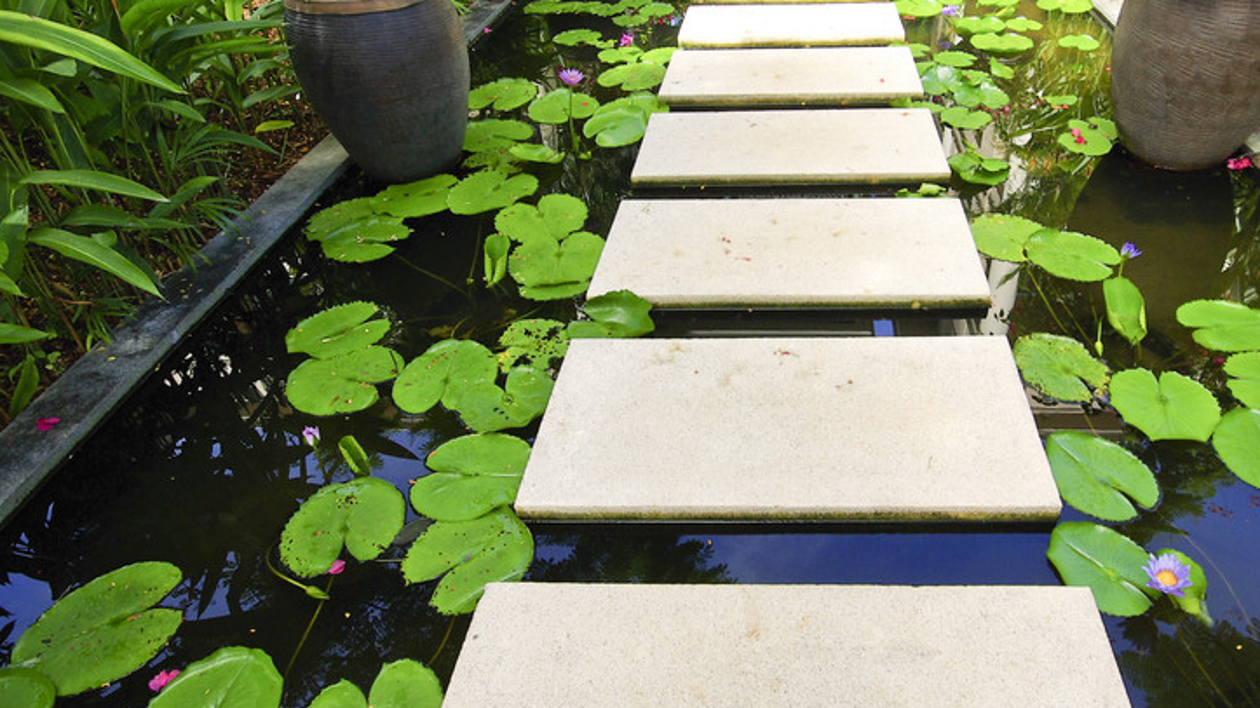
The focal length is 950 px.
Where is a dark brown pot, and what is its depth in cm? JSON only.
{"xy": [1206, 60], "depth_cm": 232.8}
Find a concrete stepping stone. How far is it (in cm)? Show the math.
Position in the image: (788, 431)
Edges: (537, 436), (1039, 436)
Span in the image = 1039 − 537 = 502 px
Actual span ≈ 91.8 cm
Depth = focal length × actual span / span in the image = 950 × 91.8 / 502 = 173.7 cm
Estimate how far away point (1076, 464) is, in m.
1.71
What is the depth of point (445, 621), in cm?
153.0
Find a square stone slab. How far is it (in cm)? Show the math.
Position in the image: (793, 253)
Edges: (602, 253), (978, 257)
Span in the image = √((978 − 602)² + (257 − 253)²) = 376 px
Actual span ≈ 87.2 cm
Depth = focal length × actual span / span in the image = 950 × 87.2 / 376 = 220.3 cm
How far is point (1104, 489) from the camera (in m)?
1.67
